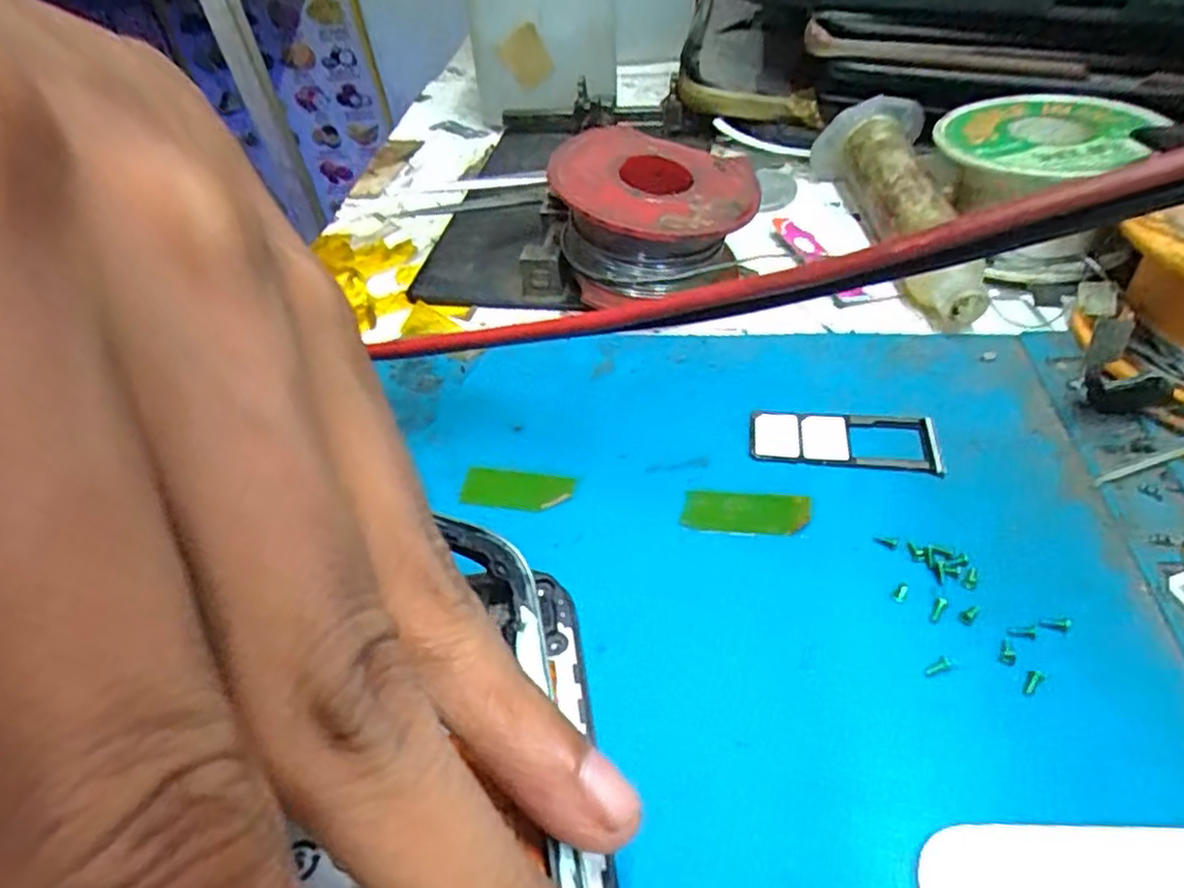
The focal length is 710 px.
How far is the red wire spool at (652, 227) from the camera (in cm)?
18.0
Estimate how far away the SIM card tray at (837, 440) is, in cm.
14.7
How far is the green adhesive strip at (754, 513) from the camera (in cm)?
13.7
